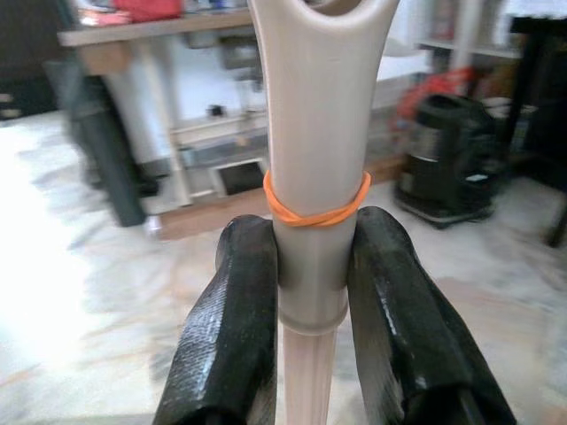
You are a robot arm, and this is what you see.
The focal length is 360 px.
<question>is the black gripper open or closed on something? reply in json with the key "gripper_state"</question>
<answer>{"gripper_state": "closed on an object"}</answer>
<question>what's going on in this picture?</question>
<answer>two black gripper fingers are holding a beige plastic-looking object with an orange band around it, in a room with a shiny marble-like floor and blurry furniture behind.</answer>
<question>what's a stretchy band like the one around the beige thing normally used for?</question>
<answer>it's normally used to hold things together or keep them bundled.</answer>
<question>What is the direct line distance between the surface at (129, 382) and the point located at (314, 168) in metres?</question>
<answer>1.02</answer>
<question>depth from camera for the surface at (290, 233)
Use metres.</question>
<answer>0.08</answer>
